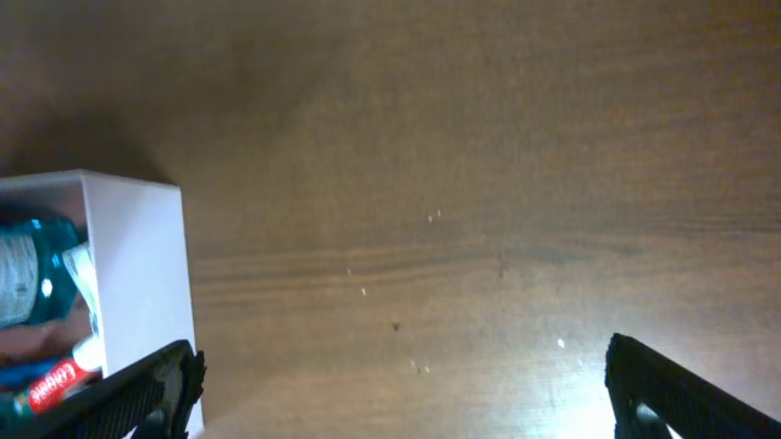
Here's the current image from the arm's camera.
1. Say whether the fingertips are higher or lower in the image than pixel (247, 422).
higher
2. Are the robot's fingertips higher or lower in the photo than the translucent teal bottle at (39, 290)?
lower
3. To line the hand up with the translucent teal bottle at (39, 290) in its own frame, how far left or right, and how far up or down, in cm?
left: 25 cm / down: 9 cm
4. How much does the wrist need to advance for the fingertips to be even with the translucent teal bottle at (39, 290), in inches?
roughly 6 in
